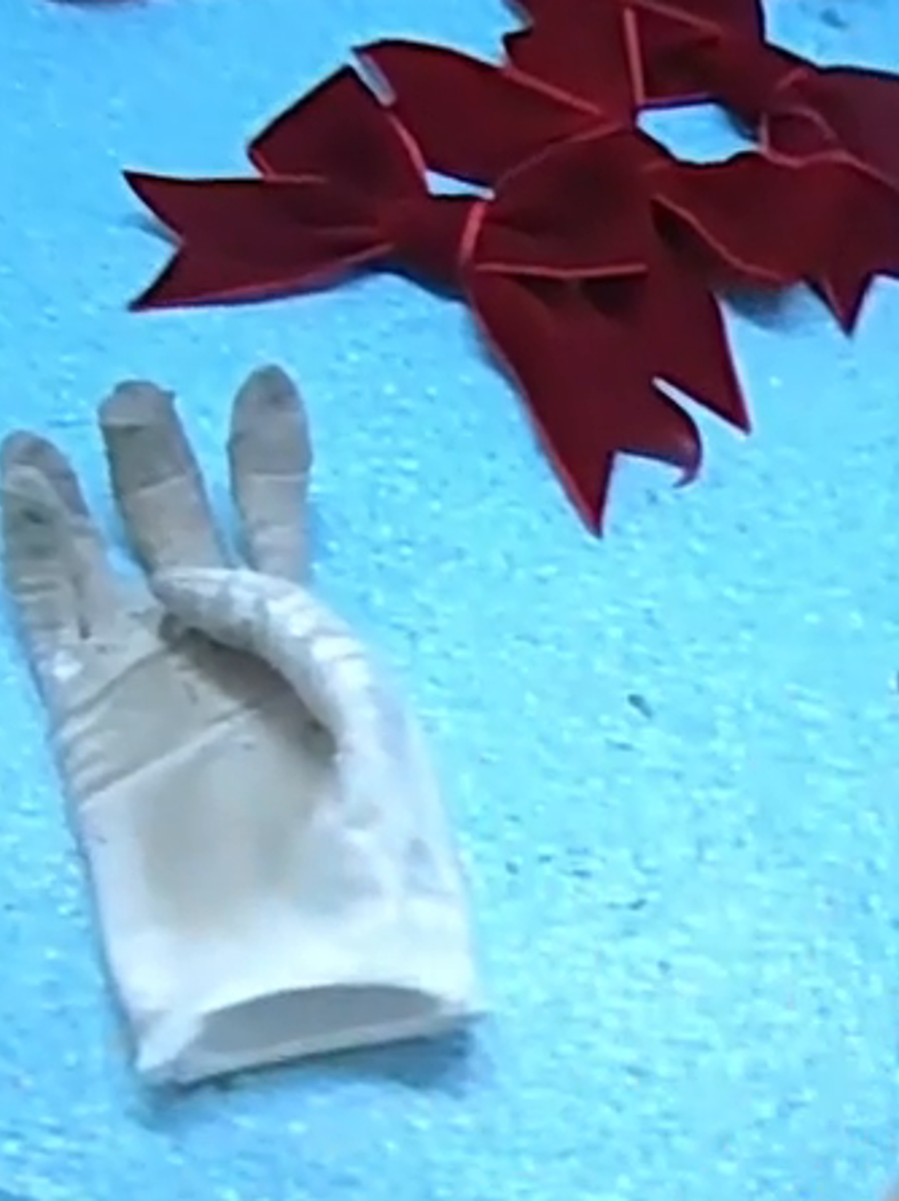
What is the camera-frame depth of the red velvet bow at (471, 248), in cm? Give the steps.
Opposite edges: (128, 175), (699, 455)
Real size across the view ~ 17.0 cm
Size in pixels = sqrt((699 - 128)**2 + (455 - 175)**2) = 636 px
Focal length ~ 1670 px
Depth = focal length * real size / size in pixels = 1670 * 17.0 / 636 = 44.6 cm
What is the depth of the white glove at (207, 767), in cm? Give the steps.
Opposite edges: (139, 380), (321, 1055)
Real size across the view ~ 15.6 cm
Size in pixels = sqrt((321 - 139)**2 + (1055 - 380)**2) = 699 px
Depth = focal length * real size / size in pixels = 1670 * 15.6 / 699 = 37.3 cm
